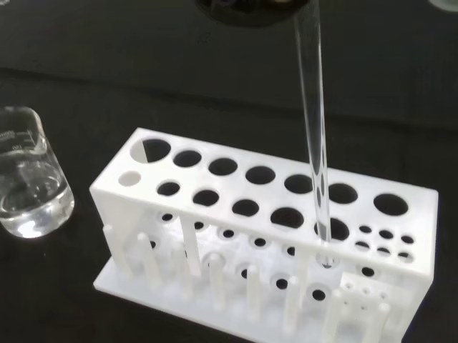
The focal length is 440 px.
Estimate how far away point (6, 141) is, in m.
0.39
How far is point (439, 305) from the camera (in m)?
0.33
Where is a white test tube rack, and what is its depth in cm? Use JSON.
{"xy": [215, 246], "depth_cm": 37.1}
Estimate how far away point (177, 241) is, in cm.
37.7
